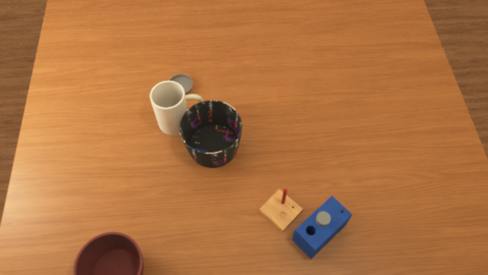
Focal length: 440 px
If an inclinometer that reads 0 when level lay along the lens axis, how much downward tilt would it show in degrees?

60

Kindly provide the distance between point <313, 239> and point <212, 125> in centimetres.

34

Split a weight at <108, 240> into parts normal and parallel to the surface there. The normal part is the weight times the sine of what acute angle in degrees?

9

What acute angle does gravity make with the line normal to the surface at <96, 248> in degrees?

79

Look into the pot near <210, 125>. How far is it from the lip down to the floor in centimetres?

8

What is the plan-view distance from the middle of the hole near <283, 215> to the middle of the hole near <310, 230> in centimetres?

6

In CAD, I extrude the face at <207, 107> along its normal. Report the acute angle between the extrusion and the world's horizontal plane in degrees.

5

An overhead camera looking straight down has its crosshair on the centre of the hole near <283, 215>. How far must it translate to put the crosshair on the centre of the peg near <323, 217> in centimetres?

7

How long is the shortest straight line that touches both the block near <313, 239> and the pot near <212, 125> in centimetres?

20

